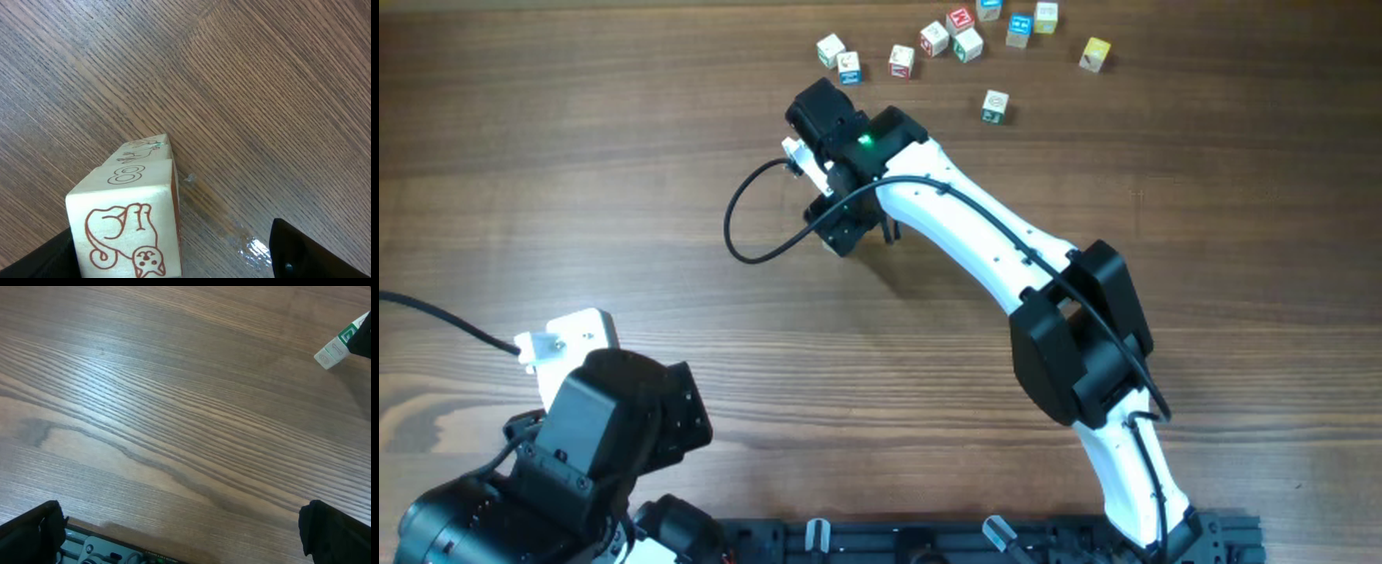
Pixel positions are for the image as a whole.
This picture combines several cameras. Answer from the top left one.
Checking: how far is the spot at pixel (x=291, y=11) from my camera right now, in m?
0.15 m
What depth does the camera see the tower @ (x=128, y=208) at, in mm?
71 mm
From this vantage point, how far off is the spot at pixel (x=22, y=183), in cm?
16 cm
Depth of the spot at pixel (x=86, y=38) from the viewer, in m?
0.15 m
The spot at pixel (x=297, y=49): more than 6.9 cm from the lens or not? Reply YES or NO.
YES
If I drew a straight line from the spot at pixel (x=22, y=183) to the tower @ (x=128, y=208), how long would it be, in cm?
13 cm
